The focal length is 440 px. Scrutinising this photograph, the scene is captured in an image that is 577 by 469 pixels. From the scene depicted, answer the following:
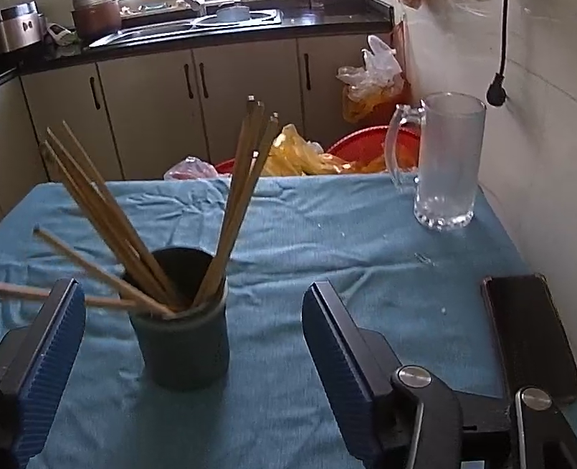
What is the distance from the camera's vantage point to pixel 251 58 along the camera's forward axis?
1.41 meters

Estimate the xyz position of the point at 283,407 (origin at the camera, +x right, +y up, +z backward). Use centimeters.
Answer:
(0.1, -14.1, -34.1)

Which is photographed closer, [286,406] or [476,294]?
[286,406]

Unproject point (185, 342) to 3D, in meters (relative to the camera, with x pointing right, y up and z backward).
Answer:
(-0.073, -0.081, -0.312)

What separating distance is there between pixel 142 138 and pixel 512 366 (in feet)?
5.02

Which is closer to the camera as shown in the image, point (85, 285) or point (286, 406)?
point (286, 406)

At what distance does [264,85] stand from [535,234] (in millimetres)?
1105

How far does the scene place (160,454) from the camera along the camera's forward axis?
0.30 metres

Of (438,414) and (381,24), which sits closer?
(438,414)

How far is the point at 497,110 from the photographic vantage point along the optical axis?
71.2 cm

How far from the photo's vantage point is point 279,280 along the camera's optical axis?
0.47 meters

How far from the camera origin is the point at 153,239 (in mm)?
533

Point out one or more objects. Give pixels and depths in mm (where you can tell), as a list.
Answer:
- blue cloth (272, 467): 295 mm
- dark phone (530, 338): 365 mm
- glass mug (444, 162)
- dark round utensil holder (186, 327): 301 mm

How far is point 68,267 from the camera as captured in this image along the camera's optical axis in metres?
0.48

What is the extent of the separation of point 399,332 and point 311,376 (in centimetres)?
9.5

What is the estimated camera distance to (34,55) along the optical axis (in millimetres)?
1495

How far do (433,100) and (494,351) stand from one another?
0.30m

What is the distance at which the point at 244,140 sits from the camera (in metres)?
0.29
